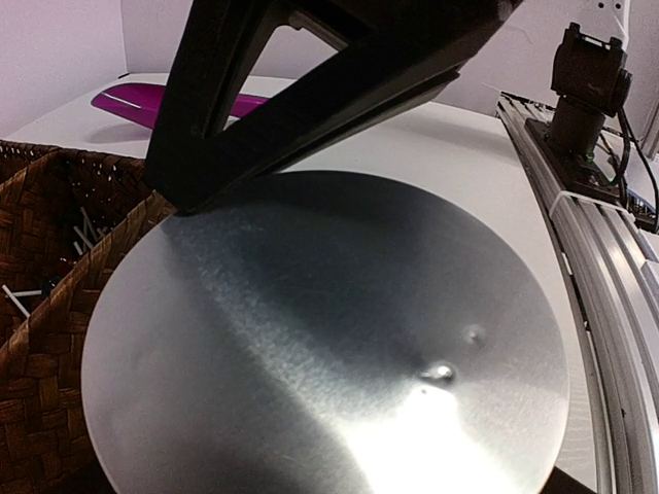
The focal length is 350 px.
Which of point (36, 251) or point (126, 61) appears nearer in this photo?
point (36, 251)

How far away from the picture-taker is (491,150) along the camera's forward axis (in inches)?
14.34

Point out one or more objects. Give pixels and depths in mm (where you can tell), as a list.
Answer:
- silver lid [330,350]: 48 mm
- rail [618,309]: 167 mm
- scoop [154,103]

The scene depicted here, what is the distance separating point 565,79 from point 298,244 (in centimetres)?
38.2

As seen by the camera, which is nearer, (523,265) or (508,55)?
(523,265)

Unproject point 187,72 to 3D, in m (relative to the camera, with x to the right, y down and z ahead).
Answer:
(-0.027, -0.034, 0.062)

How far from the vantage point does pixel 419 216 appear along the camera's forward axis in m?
0.074

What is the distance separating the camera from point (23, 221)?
0.454ft

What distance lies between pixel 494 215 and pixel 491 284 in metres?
0.229

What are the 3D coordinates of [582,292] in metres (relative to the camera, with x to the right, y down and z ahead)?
(0.182, 0.036, 0.195)

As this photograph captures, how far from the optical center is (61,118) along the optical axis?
410mm

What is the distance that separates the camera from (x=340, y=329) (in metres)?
0.051

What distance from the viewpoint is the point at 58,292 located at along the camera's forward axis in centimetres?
7.8

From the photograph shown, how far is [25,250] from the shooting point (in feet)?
0.469

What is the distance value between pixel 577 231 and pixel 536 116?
0.318 metres

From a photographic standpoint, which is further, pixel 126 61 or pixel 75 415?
pixel 126 61

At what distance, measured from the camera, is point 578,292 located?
0.197 metres

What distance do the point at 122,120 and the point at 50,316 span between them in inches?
15.90
